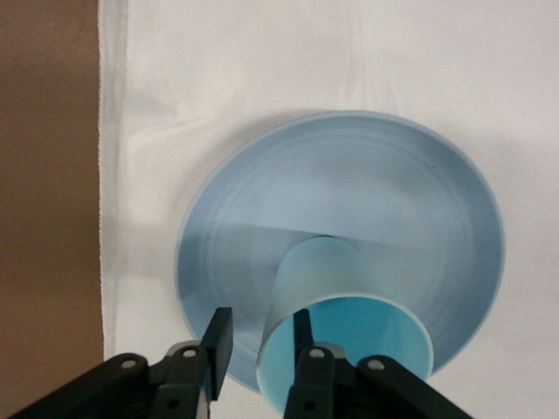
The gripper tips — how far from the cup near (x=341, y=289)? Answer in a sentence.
Right now, the cup near (x=341, y=289) is 5.4 cm from the gripper tips.
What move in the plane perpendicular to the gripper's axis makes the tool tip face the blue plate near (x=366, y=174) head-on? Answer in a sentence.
In the wrist camera view, aligning the jaws with the blue plate near (x=366, y=174) takes a move of 6.1 cm to the right and 8.2 cm up.
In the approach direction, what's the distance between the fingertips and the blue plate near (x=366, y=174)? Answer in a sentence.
Along where the gripper points, the separation between its tips and the blue plate near (x=366, y=174) is 4.7 cm.
